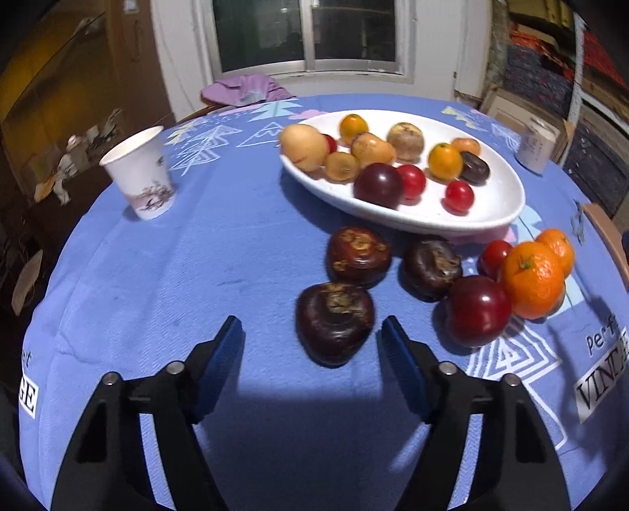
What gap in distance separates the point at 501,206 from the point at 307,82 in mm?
1273

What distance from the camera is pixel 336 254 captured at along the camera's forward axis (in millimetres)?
144

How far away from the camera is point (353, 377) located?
113 millimetres

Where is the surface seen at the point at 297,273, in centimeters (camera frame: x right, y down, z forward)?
(-0.8, 0.9, 15.8)

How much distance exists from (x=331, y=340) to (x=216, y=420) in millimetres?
75

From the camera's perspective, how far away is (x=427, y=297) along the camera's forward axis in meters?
0.14

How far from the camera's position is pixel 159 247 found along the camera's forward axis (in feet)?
0.60

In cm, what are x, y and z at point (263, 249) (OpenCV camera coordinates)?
(-3.4, -0.7, 17.4)

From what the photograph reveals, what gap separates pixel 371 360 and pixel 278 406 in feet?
0.18

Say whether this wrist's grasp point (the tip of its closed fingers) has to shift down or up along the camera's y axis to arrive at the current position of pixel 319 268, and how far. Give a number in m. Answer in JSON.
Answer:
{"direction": "up", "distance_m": 0.029}

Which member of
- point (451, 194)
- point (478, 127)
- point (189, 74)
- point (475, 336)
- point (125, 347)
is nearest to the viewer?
point (475, 336)

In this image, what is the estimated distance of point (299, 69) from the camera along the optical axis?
1.06 m

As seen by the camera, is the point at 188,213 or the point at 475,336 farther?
the point at 188,213

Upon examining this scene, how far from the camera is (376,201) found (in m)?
0.15

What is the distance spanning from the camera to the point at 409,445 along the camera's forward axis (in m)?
0.09

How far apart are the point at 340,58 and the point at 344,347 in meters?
1.51

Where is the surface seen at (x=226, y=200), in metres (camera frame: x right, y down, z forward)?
(-0.081, -0.057, 0.219)

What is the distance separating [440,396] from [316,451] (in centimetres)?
6.7

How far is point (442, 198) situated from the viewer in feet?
0.63

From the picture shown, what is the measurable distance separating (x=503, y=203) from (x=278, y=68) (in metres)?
1.40

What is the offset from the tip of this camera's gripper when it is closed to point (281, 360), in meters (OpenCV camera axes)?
(-0.015, 0.019, -0.009)

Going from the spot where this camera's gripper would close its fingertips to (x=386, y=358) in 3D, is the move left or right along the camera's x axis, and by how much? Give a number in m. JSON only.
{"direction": "right", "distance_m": 0.041}

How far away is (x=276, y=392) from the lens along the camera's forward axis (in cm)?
10.9

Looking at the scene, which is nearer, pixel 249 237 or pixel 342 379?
pixel 342 379

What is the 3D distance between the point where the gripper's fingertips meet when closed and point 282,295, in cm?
2.7

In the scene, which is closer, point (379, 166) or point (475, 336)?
point (475, 336)

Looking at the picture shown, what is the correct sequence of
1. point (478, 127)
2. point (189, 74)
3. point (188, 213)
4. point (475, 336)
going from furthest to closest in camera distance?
point (189, 74)
point (478, 127)
point (188, 213)
point (475, 336)
